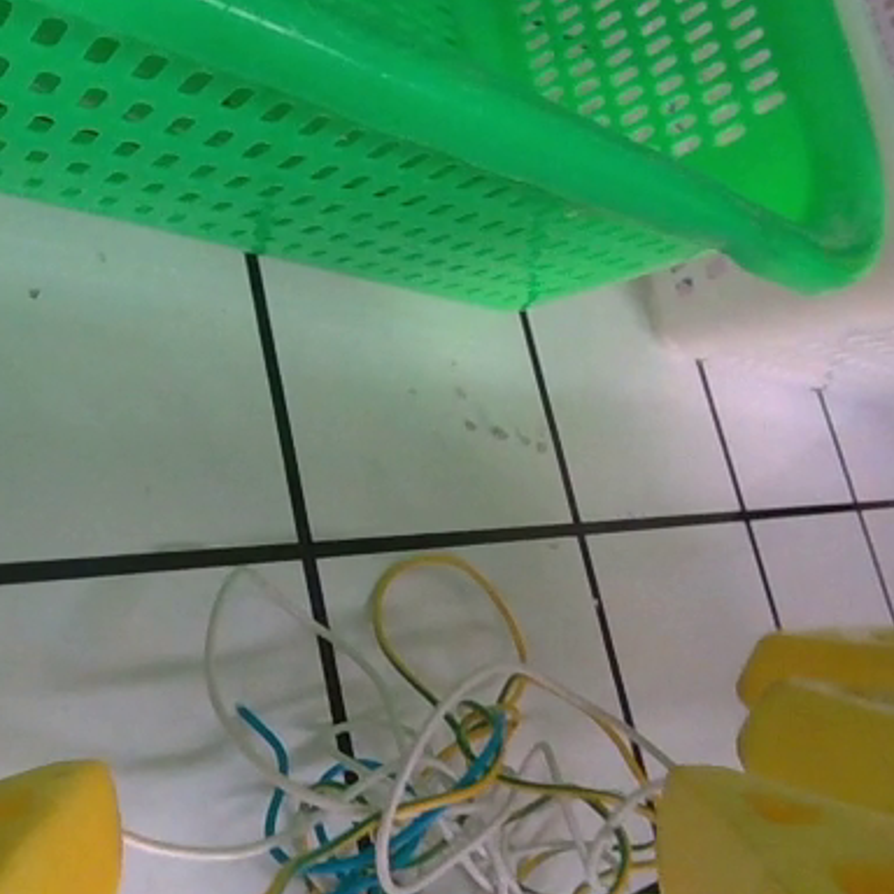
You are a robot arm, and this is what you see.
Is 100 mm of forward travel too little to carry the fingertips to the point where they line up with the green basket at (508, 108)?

No

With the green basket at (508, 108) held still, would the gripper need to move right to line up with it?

Yes

